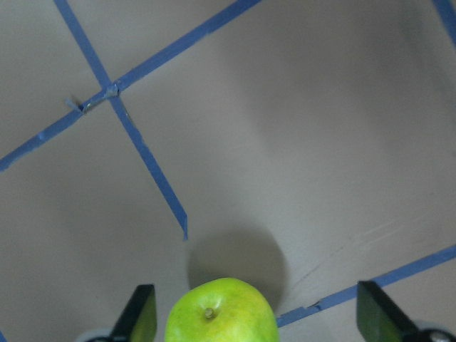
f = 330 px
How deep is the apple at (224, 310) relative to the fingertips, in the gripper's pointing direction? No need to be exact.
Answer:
3 inches
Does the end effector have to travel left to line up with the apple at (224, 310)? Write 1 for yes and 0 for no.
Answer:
1
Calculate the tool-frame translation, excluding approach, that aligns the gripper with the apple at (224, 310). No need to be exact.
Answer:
left: 1 inch, down: 2 inches
